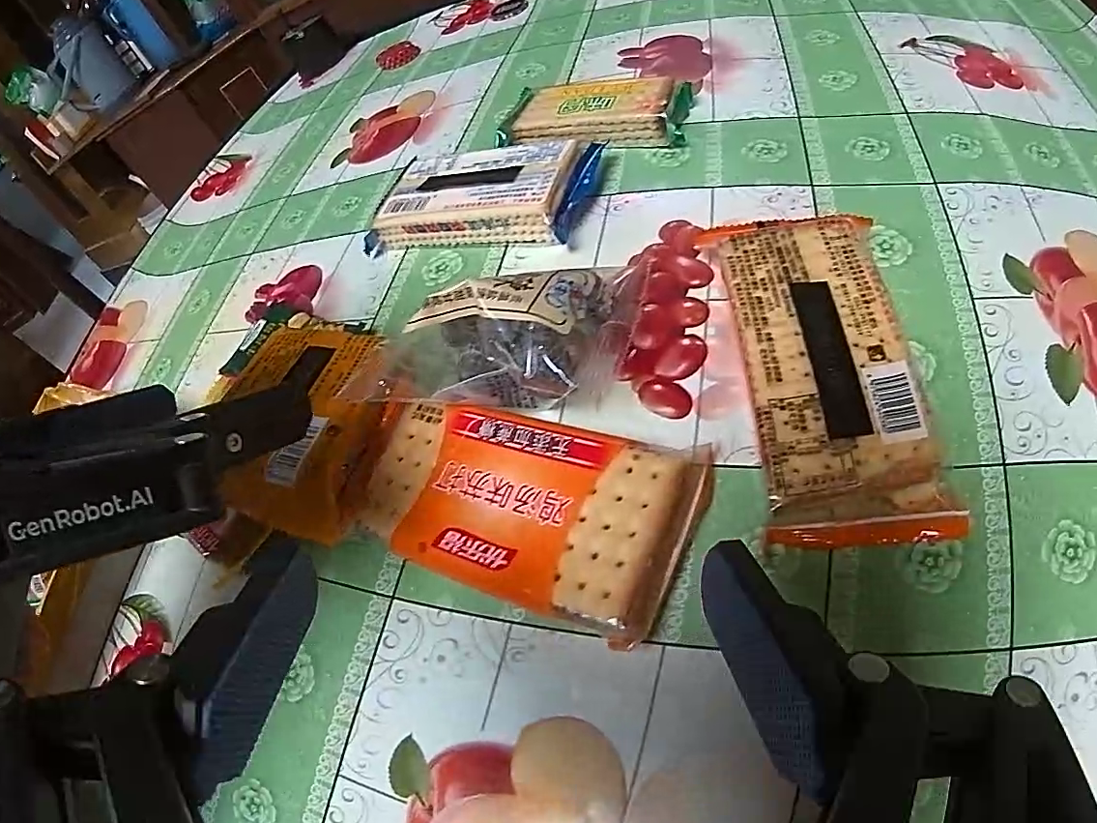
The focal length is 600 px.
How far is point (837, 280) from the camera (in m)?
0.174
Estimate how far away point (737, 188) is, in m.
0.240
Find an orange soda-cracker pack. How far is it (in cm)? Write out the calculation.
Position in the image: (539, 515)
Opposite edges: (509, 601), (555, 423)
Size in the image = √((555 - 509)² + (601 - 423)²) = 184 px
True size ≈ 5.6 cm
Distance = focal length × true size / size in the image = 600 × 5.6 / 184 = 18.3 cm
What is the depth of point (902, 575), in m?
0.136
